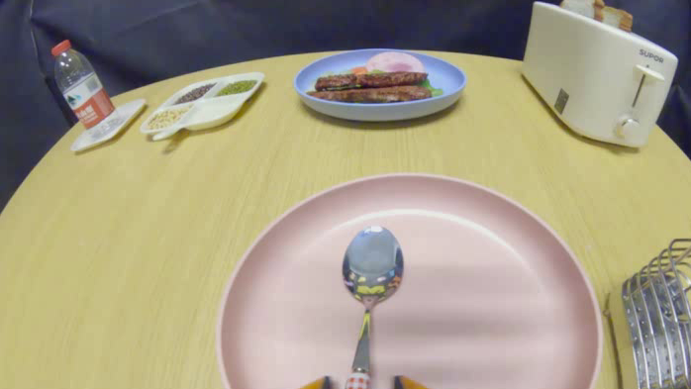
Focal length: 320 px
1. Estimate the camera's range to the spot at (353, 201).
197 mm
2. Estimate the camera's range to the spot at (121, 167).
308 mm
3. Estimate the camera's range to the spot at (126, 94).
553 mm
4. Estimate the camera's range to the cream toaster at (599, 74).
214 mm
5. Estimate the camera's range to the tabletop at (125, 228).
231 mm
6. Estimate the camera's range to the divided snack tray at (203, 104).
358 mm
